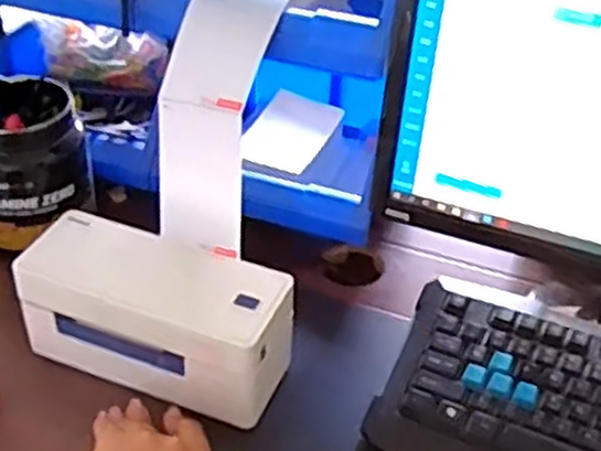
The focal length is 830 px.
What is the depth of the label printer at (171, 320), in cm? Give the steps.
Opposite edges: (12, 263), (290, 363)
Actual size ~ 22.6 cm
Size in pixels = sqrt((290 - 12)**2 + (363 - 263)**2) = 295 px
Distance from the camera = focal length * actual size / size in pixels = 830 * 22.6 / 295 = 63.6 cm
